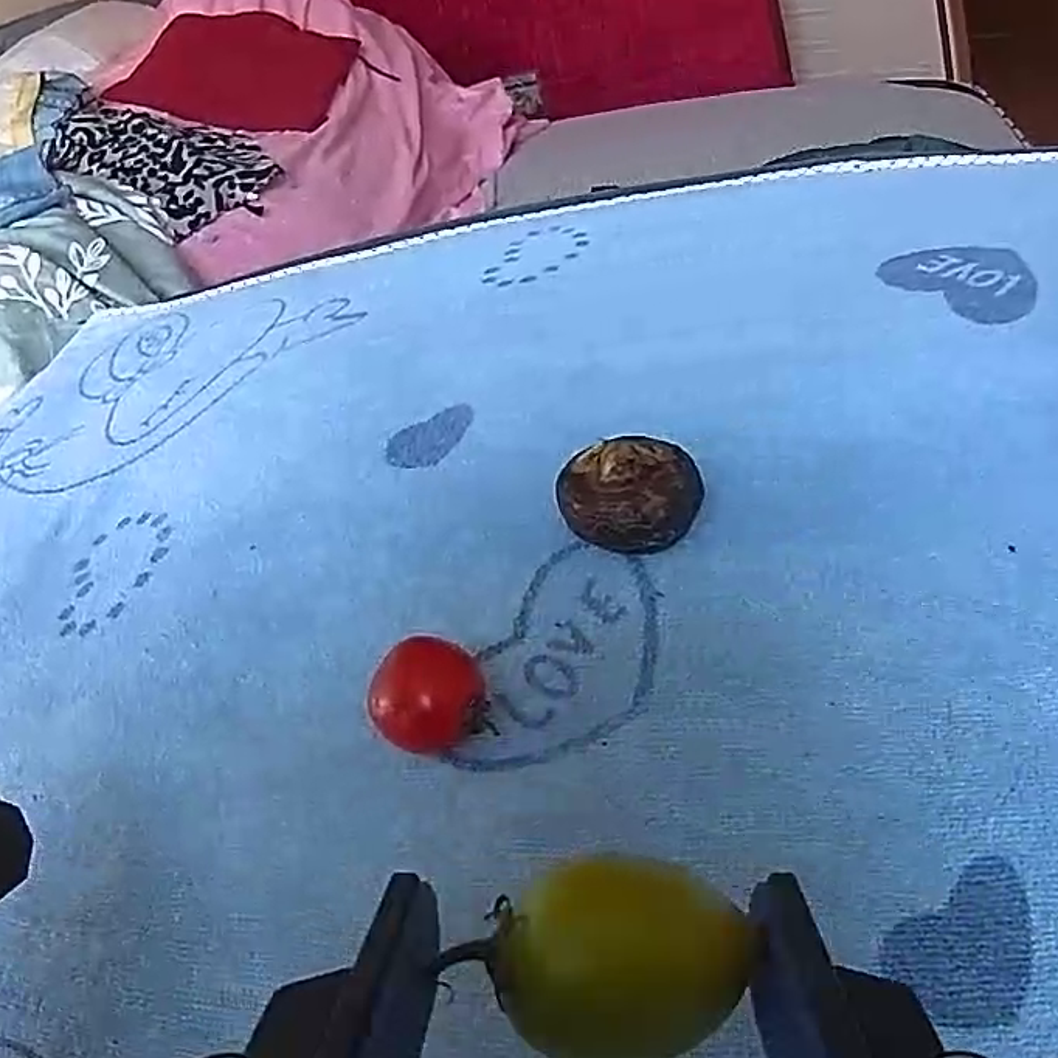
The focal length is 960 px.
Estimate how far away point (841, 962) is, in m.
0.176
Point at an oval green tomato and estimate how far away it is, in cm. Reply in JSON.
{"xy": [616, 965], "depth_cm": 10.3}
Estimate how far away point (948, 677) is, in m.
0.214
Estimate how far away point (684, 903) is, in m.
0.108
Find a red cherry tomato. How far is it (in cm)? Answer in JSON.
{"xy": [427, 686], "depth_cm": 22.5}
